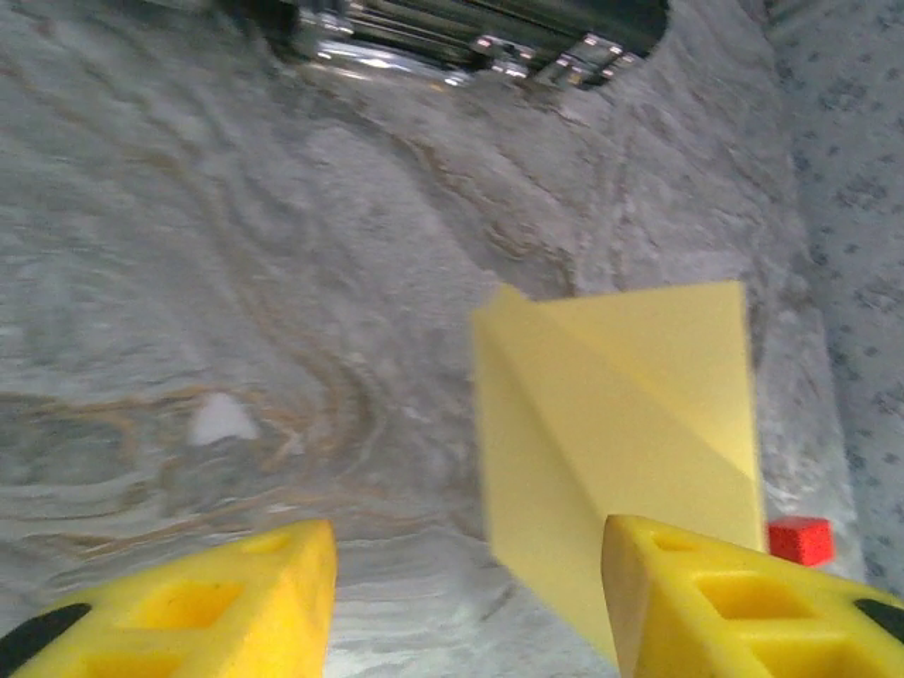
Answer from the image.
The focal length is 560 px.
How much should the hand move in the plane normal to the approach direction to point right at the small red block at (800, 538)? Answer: right: 0.237 m, down: 0.222 m
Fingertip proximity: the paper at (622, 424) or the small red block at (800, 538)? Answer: the paper
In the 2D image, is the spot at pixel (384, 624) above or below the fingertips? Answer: below
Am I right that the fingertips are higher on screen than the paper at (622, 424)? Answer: no
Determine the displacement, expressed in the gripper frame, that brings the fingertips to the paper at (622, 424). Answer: right: 0.048 m, down: 0.026 m, forward: 0.075 m
